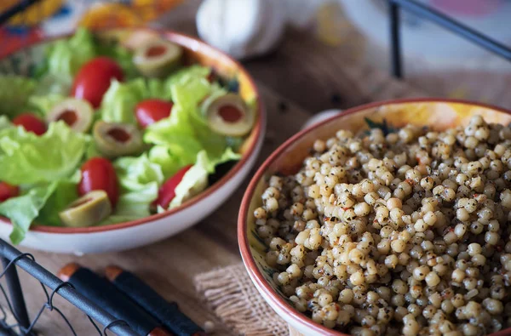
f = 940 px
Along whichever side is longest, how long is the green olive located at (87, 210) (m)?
0.023 m
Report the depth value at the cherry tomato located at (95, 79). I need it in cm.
49.6 cm
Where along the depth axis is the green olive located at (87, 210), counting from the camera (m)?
0.416 m
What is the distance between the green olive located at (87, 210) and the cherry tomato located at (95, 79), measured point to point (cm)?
10.4 cm
